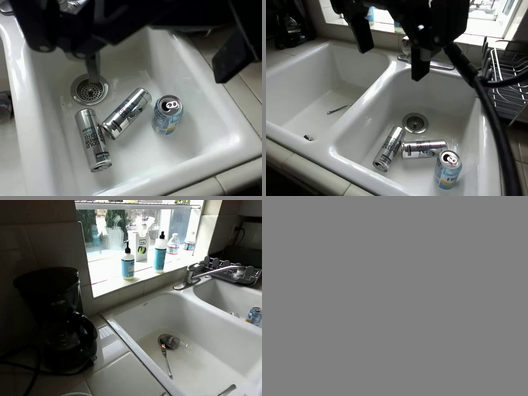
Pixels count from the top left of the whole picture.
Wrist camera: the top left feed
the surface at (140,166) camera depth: 15.5 inches
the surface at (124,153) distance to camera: 15.8 inches
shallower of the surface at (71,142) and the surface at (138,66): The surface at (71,142)
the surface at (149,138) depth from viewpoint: 16.5 inches
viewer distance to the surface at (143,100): 16.0 inches
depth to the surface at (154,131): 16.8 inches
